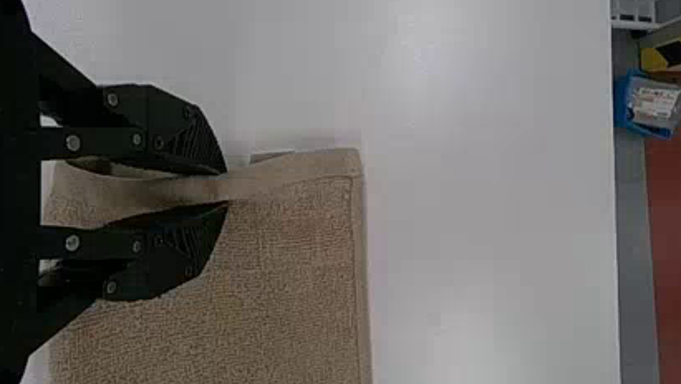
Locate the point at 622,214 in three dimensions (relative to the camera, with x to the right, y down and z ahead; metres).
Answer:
(1.229, 0.098, 1.546)

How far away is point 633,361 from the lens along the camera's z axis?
1.583m

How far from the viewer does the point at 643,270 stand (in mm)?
1604

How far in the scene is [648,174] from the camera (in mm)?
1612

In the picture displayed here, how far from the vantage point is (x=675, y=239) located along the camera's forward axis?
1687 mm

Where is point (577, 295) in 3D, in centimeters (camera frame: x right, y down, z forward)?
(21.0, 9.2, 31.4)

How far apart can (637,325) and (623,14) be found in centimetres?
133.7

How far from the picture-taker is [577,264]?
12.34 inches

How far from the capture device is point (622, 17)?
141.6 centimetres

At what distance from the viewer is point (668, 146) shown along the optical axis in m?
1.664

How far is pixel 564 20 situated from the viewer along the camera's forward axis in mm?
300

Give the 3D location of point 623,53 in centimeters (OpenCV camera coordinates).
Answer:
(122.7, -60.0, 153.5)

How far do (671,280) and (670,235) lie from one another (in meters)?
0.215

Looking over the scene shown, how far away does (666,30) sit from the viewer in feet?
5.023
